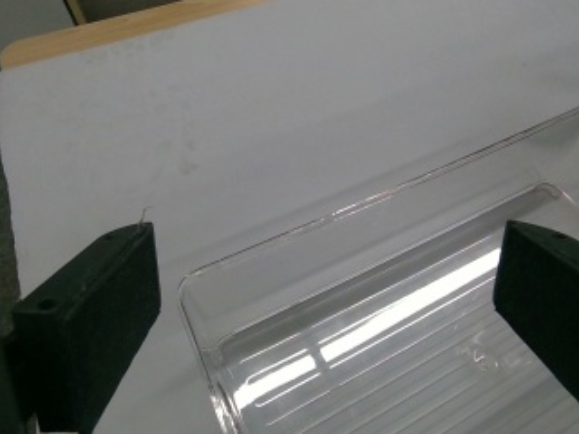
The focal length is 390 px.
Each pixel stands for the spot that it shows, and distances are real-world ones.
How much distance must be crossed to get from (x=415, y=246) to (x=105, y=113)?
26.0 centimetres

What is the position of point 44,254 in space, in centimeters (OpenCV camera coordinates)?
(-15.5, 2.3, 24.5)

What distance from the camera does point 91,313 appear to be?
2.70 inches

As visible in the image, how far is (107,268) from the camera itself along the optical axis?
75mm

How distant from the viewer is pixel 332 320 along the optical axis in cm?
22.0

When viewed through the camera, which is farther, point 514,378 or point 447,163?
point 447,163

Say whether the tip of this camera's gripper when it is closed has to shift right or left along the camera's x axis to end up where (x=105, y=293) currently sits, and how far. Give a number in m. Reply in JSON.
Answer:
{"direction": "left", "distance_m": 0.042}

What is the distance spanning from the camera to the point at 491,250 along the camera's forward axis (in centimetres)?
24.5

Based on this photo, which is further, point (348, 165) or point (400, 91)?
point (400, 91)

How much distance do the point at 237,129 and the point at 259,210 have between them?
8.0cm

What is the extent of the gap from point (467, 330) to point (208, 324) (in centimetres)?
14.3

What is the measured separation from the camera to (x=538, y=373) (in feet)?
0.670

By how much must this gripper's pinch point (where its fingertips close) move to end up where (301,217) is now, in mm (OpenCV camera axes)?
(0, -7, 146)

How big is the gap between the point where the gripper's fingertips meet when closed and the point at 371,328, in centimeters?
12.3

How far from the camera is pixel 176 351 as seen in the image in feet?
0.693

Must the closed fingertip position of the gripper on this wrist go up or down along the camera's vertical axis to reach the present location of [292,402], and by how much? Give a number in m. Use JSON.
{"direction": "down", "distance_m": 0.086}

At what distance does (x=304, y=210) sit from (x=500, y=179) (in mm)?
141

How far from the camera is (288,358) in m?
0.208

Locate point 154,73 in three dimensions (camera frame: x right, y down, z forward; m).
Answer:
(-0.119, -0.127, 0.345)

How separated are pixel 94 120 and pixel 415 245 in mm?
261

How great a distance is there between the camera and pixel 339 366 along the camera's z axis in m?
0.206

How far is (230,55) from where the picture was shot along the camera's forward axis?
360mm

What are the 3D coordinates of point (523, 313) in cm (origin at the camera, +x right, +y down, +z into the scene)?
(5.3, 2.2, 8.8)

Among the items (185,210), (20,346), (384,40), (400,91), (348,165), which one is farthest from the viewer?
(384,40)

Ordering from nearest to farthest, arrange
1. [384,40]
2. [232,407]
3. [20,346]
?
1. [20,346]
2. [232,407]
3. [384,40]

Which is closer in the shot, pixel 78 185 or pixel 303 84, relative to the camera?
pixel 78 185

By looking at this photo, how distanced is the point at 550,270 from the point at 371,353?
145 mm
